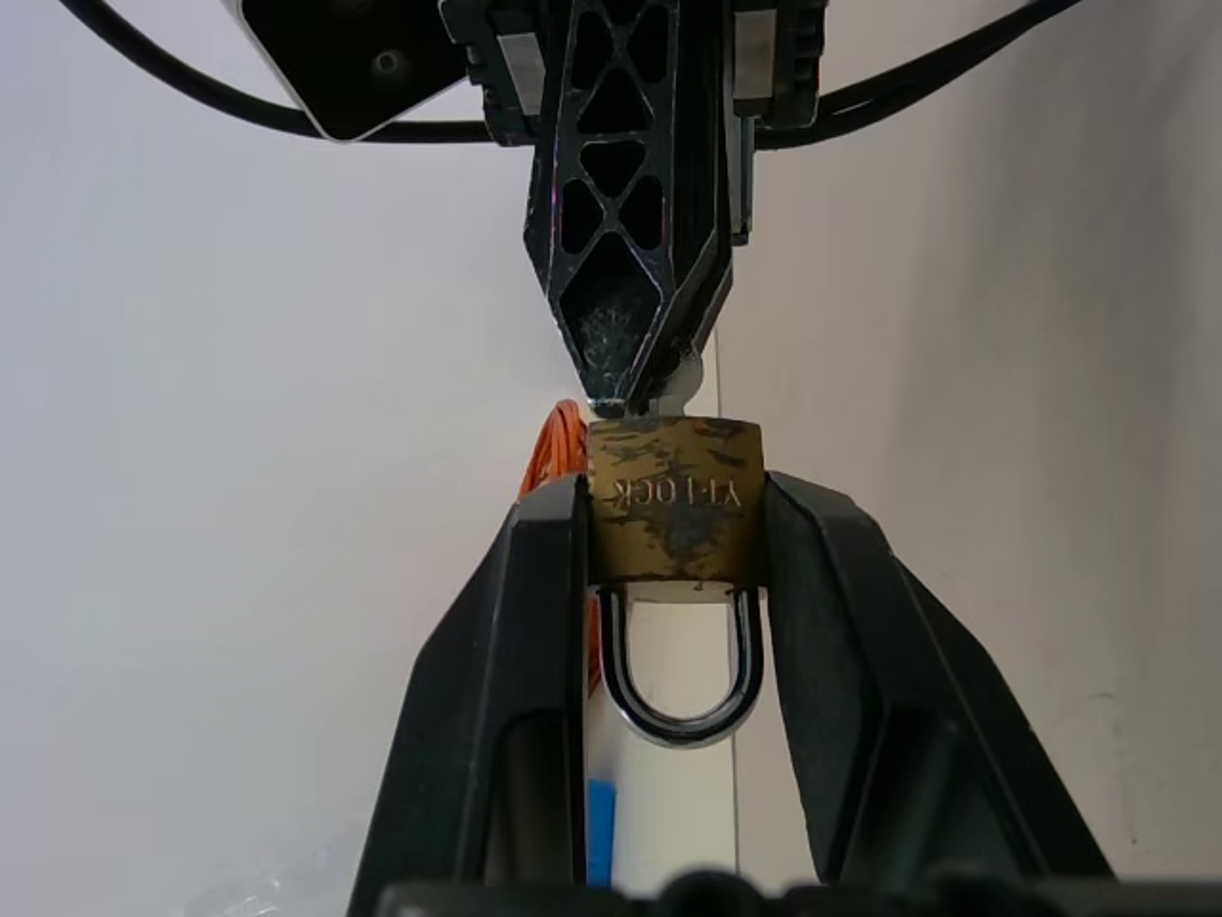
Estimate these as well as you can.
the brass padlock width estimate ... 21 mm
